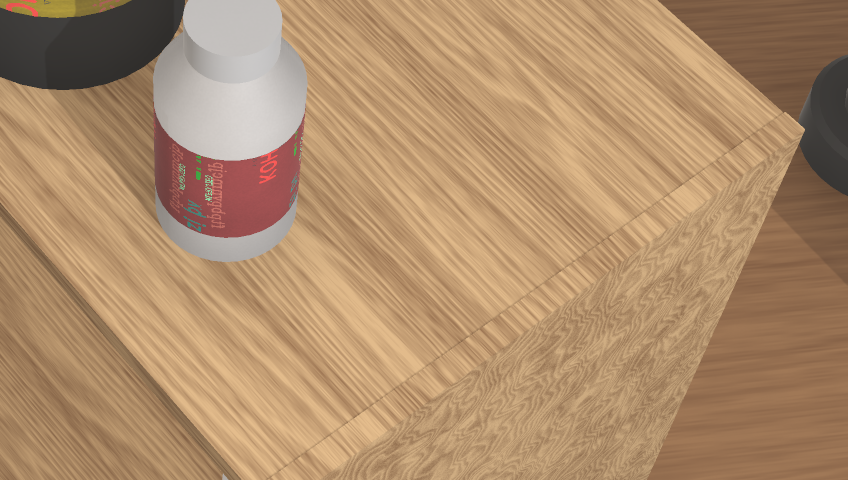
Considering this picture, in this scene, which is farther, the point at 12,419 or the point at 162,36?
the point at 12,419

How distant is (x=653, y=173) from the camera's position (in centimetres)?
69.0

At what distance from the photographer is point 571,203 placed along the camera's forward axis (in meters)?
0.679

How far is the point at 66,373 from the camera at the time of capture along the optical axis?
3.142ft

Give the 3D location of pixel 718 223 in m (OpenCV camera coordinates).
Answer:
(0.110, -0.006, 0.716)

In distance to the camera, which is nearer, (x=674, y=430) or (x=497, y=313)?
(x=497, y=313)

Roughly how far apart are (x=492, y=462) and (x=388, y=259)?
11.5cm

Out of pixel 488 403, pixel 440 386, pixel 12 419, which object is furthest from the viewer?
pixel 12 419

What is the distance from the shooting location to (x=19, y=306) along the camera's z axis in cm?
97.6

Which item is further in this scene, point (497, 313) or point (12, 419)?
point (12, 419)

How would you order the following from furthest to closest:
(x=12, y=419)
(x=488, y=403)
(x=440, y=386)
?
(x=12, y=419) > (x=488, y=403) > (x=440, y=386)

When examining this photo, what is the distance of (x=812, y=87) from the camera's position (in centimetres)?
108.4

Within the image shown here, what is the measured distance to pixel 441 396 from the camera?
2.080 feet

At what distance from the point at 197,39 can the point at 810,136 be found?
57.9 centimetres

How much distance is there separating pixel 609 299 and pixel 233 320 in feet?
0.458

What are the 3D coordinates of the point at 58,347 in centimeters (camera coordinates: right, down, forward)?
(-18.4, 5.4, 96.5)

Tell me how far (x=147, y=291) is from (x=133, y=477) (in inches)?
12.19

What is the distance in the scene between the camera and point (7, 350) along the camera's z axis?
37.84 inches

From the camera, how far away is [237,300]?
2.107ft

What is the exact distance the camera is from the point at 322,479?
610 mm

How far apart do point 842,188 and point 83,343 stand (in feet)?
1.406

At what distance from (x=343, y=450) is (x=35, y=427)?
365 millimetres

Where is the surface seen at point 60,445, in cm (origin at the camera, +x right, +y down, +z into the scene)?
(-17.7, 10.0, 93.5)
